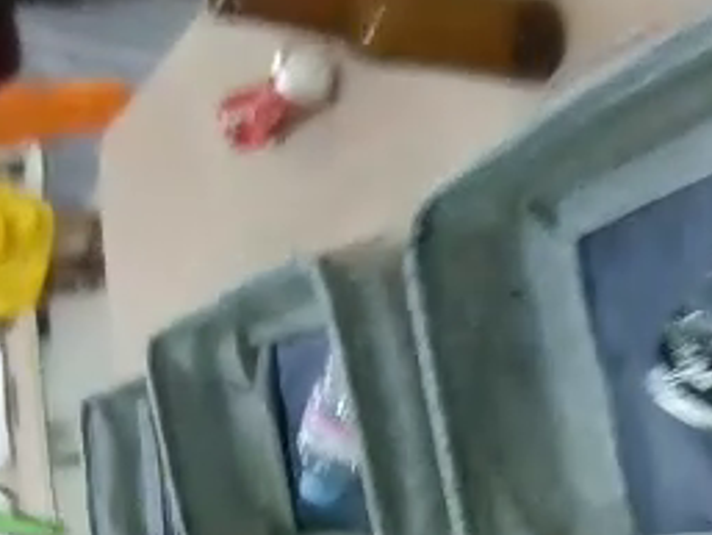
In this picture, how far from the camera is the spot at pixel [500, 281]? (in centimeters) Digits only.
53.0
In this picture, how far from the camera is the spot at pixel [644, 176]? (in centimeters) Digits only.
47.1
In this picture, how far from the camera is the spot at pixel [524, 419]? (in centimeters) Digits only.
51.7
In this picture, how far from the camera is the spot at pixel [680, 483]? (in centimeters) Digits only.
45.4
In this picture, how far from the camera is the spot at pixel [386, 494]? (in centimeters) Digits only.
55.5
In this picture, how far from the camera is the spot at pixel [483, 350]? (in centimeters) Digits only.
51.7
